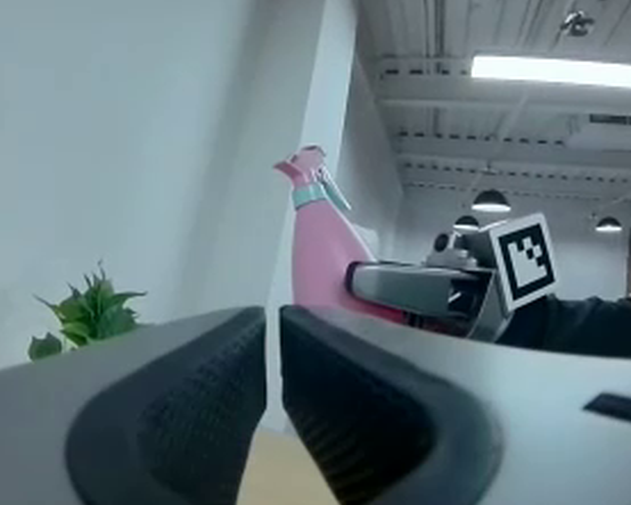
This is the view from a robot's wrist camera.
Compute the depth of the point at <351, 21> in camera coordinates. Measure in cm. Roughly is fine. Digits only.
214
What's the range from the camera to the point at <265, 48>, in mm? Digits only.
1733
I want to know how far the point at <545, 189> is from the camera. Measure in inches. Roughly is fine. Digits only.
211
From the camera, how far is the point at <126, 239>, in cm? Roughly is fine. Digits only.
117
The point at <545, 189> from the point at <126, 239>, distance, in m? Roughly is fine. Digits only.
6.29
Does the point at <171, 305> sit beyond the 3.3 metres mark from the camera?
no
